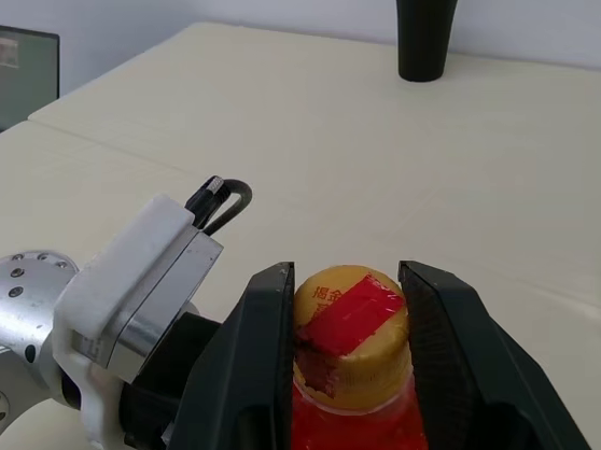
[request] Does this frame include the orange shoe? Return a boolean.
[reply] false
